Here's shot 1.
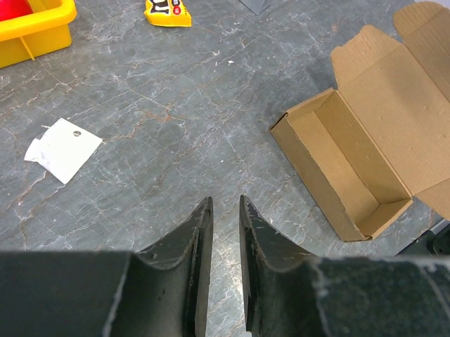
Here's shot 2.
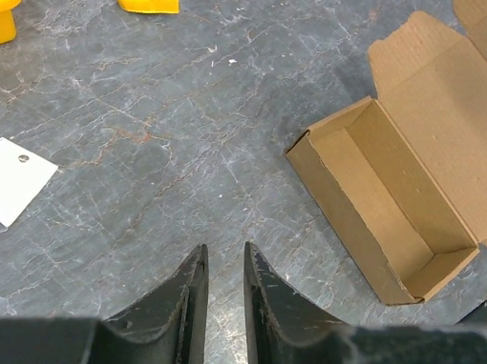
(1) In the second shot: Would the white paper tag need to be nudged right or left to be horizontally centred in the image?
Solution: Right.
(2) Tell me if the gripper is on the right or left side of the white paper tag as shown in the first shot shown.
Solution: Right.
